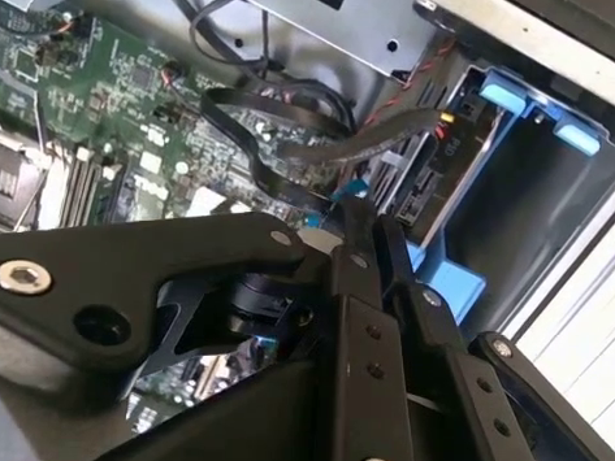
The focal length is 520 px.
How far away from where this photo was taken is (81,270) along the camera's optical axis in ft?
0.258

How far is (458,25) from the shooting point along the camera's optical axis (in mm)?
178

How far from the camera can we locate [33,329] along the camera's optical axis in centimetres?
6.6

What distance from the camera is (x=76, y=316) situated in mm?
71

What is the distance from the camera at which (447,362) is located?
9.5 cm

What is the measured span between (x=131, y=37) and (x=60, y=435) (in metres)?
0.325

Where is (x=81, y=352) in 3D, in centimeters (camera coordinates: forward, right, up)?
(6.7, -2.8, -1.6)

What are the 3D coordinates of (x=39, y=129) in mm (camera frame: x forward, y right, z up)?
(369, -183, 69)

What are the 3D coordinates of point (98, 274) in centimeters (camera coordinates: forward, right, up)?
(8.0, -3.1, -0.7)

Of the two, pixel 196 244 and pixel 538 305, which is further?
pixel 538 305

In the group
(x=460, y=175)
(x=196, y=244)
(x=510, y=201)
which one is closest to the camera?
(x=196, y=244)

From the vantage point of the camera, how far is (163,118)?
35.8 centimetres

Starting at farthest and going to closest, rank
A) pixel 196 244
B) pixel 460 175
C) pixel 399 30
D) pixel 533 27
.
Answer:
pixel 399 30
pixel 460 175
pixel 533 27
pixel 196 244

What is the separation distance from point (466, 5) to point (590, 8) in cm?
3.8

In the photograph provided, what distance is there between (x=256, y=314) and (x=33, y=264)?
0.153 ft

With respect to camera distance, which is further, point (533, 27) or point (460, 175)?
point (460, 175)

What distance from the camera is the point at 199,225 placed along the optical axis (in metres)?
0.105

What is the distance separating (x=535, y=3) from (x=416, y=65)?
8.3 cm

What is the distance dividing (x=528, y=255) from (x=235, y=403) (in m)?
0.188

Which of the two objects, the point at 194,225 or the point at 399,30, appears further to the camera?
the point at 399,30

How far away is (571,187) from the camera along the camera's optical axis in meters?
0.218

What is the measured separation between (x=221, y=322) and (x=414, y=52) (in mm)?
175

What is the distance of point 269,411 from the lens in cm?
7.7
